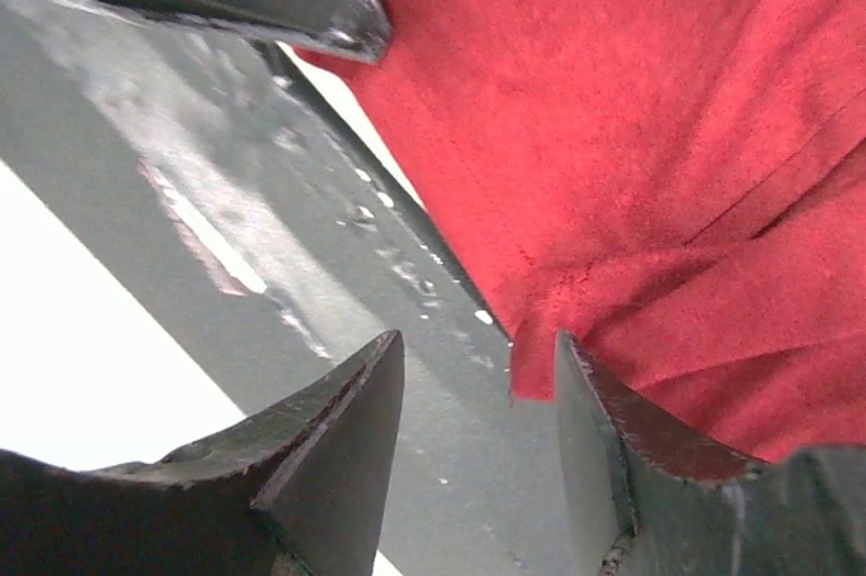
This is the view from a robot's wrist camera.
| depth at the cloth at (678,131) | 16.4 cm. |
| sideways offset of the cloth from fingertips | Right: 5.5 cm. |
